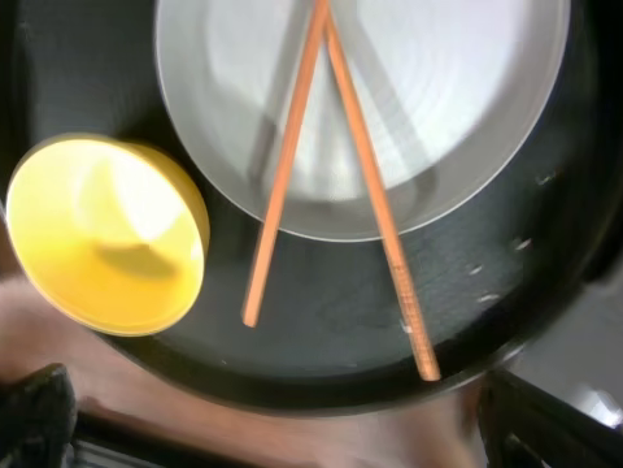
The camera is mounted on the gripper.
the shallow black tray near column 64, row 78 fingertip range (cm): 23.6
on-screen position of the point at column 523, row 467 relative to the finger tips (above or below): below
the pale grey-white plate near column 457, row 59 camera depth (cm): 20.3
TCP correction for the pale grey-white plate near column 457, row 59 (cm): 9.0 to the right, then 6.4 up
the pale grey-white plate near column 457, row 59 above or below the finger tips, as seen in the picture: above
